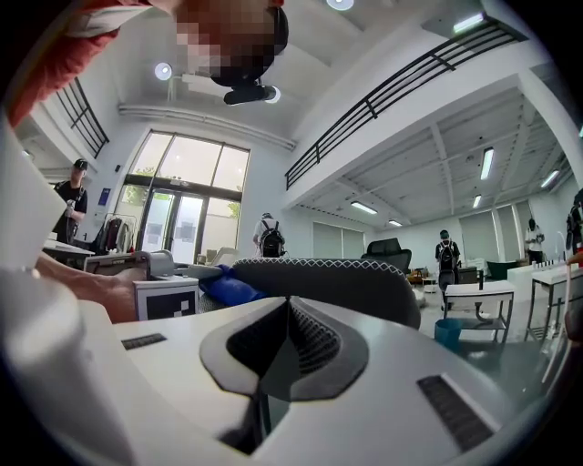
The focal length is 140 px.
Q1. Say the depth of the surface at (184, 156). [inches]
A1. 124.0 in

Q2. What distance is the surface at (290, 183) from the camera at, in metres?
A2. 4.118 m

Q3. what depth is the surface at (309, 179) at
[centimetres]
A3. 293.1 cm

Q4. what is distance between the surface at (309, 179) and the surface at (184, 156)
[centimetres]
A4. 374.2 cm

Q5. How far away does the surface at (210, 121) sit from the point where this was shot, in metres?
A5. 3.058 m

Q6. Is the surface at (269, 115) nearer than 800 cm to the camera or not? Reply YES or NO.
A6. YES

